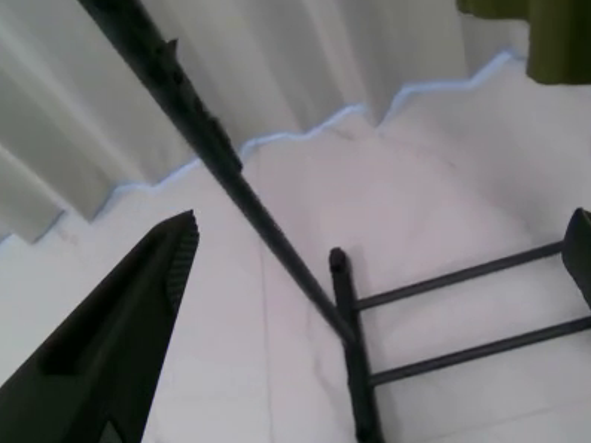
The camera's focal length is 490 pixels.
How much is the distance from the point at [48, 0] to the point at [399, 72]? (Unit: millimeters) Tell me briefly. -> Measured point to point, the point at [48, 0] and the point at [399, 72] are 743 mm apart.
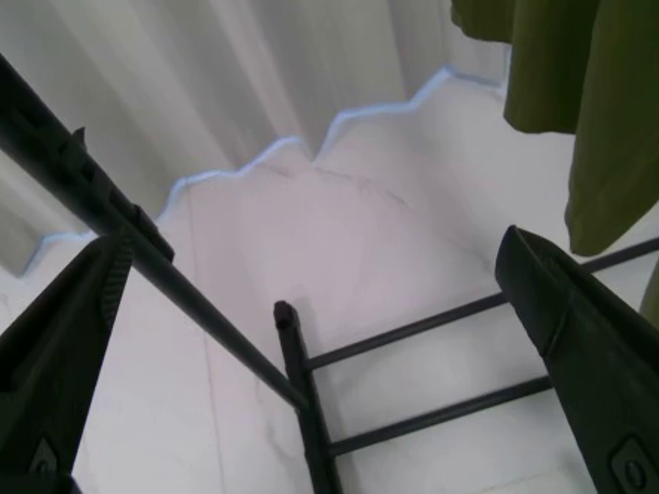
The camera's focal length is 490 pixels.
How much is the distance from the point at [333, 469] to the point at [355, 143]? (Unit: millimeters) Tell me briefly. -> Measured point to point, the point at [333, 469] and the point at [355, 143] are 680 mm apart.
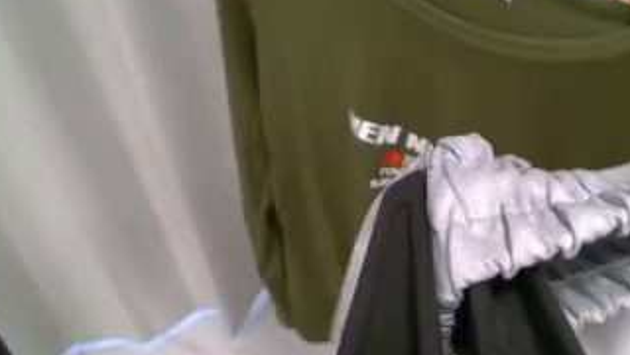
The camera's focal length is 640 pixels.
How much is the distance from the point at [182, 139] to the point at [398, 97]? (Unit: millimeters) Tell me briefly. -> Measured point to point, the point at [182, 139] and the point at [398, 97] are 742 mm apart.
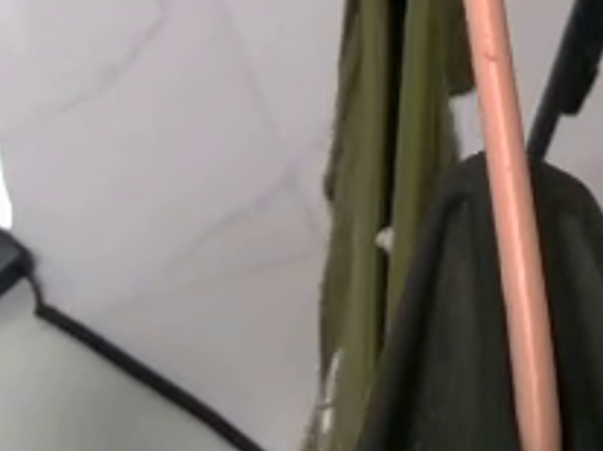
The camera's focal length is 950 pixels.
How much is the distance from the point at [575, 135] to the point at [59, 210]? (Unit: millimeters) Tell me briefly. -> Measured point to point, the point at [575, 135] and the point at [59, 210] are 805 mm apart.
